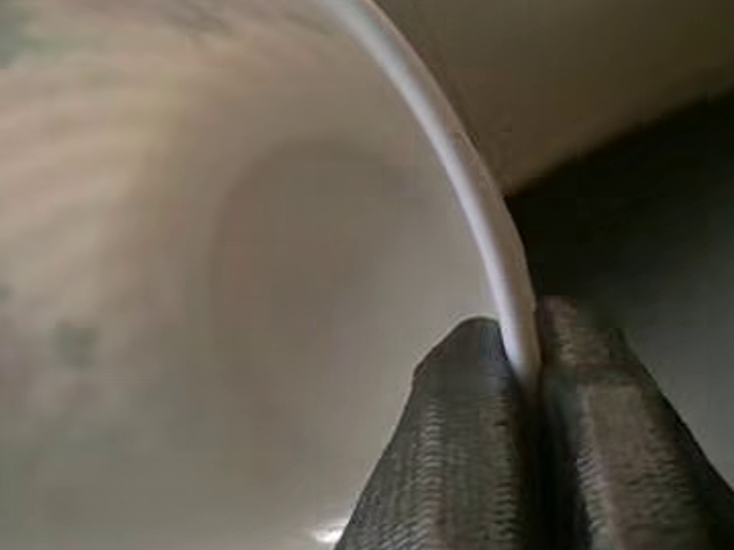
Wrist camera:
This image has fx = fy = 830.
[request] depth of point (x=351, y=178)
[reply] 14.8 cm
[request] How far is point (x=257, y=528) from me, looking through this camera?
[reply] 16.8 cm
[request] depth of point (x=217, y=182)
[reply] 16.4 cm
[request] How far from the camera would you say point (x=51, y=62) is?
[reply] 13.7 cm
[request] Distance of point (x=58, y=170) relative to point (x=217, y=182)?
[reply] 2.9 cm
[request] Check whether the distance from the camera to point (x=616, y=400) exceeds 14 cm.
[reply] no
